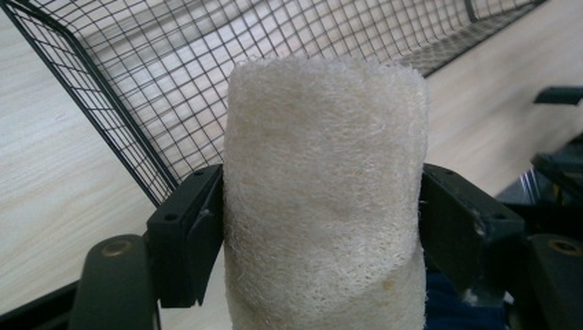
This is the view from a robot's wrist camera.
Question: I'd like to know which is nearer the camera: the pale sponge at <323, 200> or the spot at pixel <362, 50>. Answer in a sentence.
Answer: The nearer to the camera, of the pale sponge at <323, 200> and the spot at pixel <362, 50>, is the pale sponge at <323, 200>.

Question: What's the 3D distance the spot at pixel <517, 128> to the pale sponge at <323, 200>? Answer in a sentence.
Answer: From the spot at pixel <517, 128> to the pale sponge at <323, 200> it is 42.2 centimetres.

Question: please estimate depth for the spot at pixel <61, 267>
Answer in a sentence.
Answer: The camera depth at the spot at pixel <61, 267> is 23.5 centimetres.

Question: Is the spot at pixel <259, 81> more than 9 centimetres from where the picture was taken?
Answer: No.

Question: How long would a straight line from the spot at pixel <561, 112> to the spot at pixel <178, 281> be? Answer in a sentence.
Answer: The straight-line distance between the spot at pixel <561, 112> and the spot at pixel <178, 281> is 52.7 centimetres.

